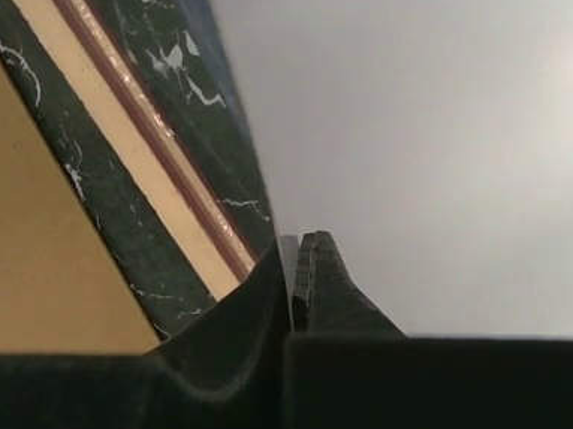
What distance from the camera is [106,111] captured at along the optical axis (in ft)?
0.914

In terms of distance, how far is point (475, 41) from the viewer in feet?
0.819

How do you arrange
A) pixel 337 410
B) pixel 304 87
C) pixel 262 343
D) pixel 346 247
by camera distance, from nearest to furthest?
pixel 337 410
pixel 262 343
pixel 304 87
pixel 346 247

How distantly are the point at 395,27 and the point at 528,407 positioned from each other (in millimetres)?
240

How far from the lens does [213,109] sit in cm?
28.8

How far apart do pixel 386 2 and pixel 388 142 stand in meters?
0.058

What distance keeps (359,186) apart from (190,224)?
3.03 inches

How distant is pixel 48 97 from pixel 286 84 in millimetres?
112

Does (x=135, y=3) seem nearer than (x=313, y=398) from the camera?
No

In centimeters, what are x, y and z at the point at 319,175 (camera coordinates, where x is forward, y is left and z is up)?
(28.5, -1.5, 1.7)

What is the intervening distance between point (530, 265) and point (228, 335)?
0.741 feet

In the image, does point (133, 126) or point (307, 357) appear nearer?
point (307, 357)

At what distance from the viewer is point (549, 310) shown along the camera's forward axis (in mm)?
287

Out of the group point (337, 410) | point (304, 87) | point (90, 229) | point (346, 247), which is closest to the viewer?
point (337, 410)

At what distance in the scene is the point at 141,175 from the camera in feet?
0.942

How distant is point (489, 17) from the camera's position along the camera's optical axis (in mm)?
245

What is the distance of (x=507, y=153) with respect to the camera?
26.4cm

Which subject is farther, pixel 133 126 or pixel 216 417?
pixel 133 126

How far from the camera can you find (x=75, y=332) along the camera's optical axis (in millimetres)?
353

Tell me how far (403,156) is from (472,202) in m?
0.036

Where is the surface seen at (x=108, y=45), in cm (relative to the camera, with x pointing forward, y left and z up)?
(28.1, 7.6, 7.3)

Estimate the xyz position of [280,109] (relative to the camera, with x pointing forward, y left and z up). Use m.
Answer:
(0.278, 0.002, 0.045)

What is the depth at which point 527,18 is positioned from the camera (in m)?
0.243
